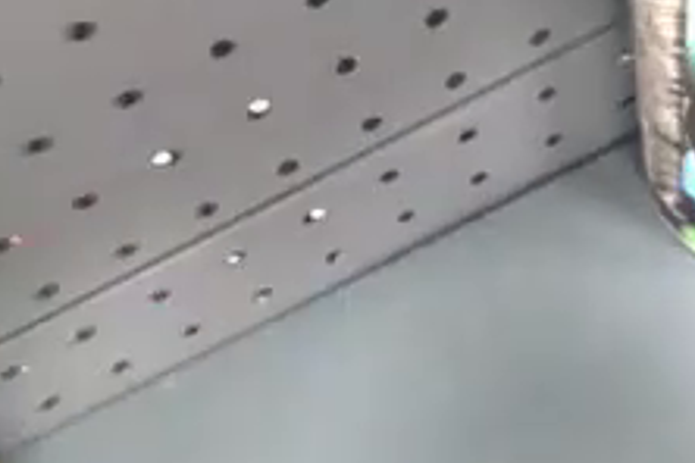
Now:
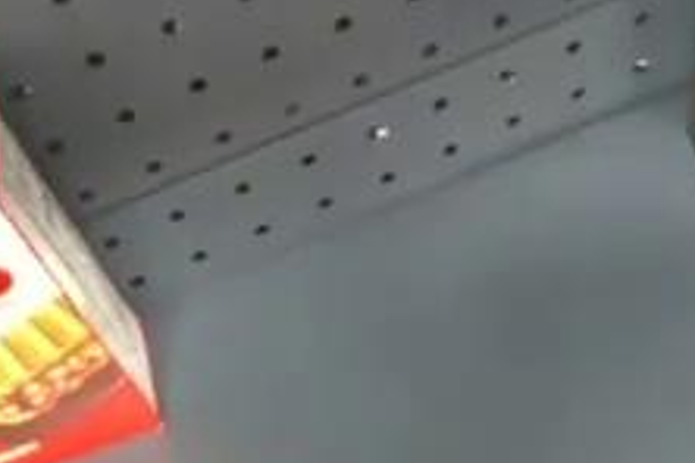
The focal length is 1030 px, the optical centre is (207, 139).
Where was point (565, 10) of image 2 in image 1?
[452, 100]
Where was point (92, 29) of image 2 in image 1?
out of view
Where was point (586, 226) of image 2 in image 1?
[498, 343]
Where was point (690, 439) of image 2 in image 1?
out of view
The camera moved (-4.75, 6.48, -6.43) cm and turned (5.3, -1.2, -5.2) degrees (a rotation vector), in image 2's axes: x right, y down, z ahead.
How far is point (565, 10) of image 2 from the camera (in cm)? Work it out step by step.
Match in image 1: (452, 100)
Lens distortion: small
Corrected for the turn = (452, 100) rotated by (-5.3, 1.2, 5.2) degrees = (474, 219)
Disparity in y = 219 - 10 = 209 px
Pixels from centre = 219 - 139 = 80 px
Depth = (focal length * move down - pixels from centre * move ahead) / disparity = (1030 * 6.48 - 80 * (-6.43)) / 209 = (6674.4 - (-514.4)) / 209 = 7188.8 / 209 = 34.4 cm
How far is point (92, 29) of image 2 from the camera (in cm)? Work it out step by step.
Match in image 1: out of view, so can't triangulate
Estimated depth ≈ 30.5 cm
